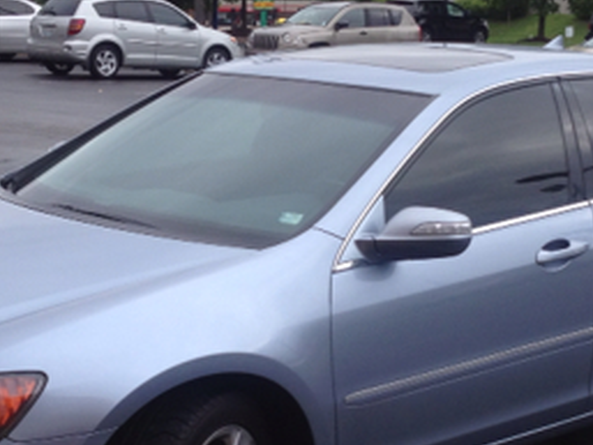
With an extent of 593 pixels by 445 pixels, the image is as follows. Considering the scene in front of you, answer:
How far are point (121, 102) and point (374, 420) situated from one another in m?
18.0

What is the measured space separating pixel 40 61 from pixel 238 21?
93.4 feet

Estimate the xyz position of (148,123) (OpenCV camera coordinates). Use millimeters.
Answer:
(-541, -362, 5154)

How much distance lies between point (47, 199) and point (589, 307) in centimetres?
188

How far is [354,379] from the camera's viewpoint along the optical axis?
158 inches

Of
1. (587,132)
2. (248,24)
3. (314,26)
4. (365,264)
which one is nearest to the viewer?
(365,264)

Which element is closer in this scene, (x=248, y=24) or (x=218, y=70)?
(x=218, y=70)

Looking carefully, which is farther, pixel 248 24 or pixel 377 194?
pixel 248 24

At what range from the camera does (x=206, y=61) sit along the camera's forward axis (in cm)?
2870

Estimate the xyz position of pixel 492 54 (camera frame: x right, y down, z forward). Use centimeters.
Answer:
(74, -63, 530)

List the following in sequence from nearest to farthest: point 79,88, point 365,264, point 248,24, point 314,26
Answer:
point 365,264
point 79,88
point 314,26
point 248,24

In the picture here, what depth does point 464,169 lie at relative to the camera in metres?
4.57

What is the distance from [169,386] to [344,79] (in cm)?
172

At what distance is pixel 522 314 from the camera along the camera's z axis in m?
4.50

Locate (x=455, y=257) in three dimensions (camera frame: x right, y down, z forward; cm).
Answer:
(49, 11, 430)

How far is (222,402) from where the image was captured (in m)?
3.69

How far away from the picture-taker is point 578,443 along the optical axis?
568 cm

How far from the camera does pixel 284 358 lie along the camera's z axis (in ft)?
12.5

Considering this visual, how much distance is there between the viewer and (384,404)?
4.10 metres

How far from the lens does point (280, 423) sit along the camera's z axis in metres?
3.95

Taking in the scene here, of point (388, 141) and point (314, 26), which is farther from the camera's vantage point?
point (314, 26)

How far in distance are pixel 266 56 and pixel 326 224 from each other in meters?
1.51

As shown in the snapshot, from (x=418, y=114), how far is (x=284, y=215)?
627 mm
